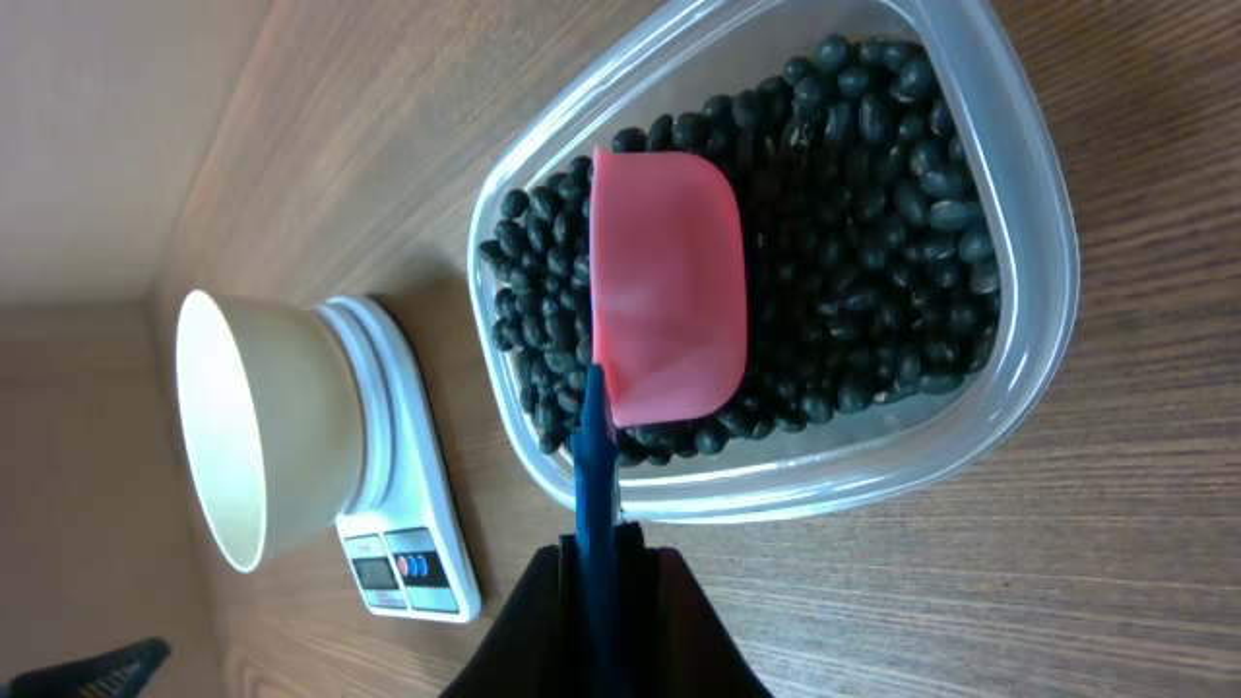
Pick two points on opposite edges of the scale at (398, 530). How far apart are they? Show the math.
Physical span ≈ 21.4 cm
Edge pixels: (336, 297), (424, 619)
Span in the image = √((424 − 336)² + (619 − 297)²) = 334 px
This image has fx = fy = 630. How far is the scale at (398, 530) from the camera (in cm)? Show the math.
Distance from the camera = focal length × physical span ÷ span in the image = 630 × 21.4 ÷ 334 = 40.4 cm
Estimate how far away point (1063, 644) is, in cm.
16.9
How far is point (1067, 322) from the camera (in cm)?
10.3
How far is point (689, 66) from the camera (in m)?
0.154
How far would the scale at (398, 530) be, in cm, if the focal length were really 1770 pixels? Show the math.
Distance from the camera = focal length × physical span ÷ span in the image = 1770 × 21.4 ÷ 334 = 113.4 cm
